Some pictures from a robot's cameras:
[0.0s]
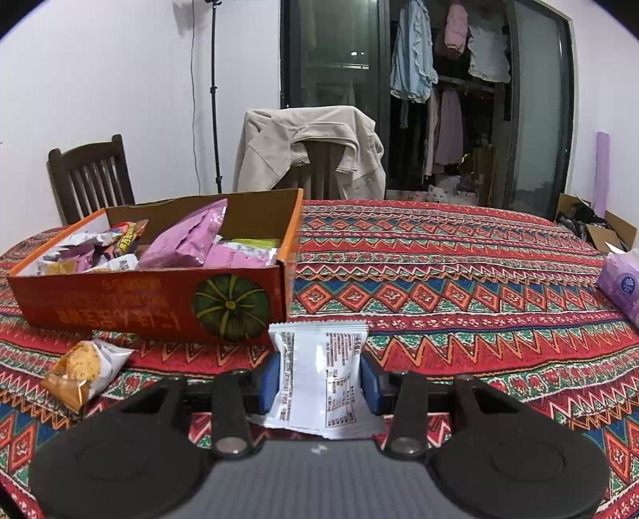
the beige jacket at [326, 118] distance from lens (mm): 950
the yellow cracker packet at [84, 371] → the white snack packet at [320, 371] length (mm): 170
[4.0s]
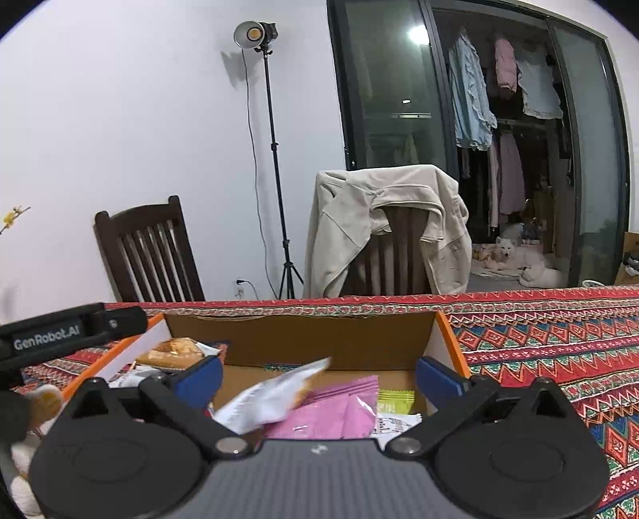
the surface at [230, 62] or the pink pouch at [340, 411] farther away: surface at [230, 62]
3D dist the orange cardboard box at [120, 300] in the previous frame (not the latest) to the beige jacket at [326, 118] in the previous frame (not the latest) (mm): 994
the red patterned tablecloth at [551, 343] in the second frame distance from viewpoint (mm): 288
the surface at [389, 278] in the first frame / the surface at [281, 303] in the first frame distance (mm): 153
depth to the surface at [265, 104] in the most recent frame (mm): 1425
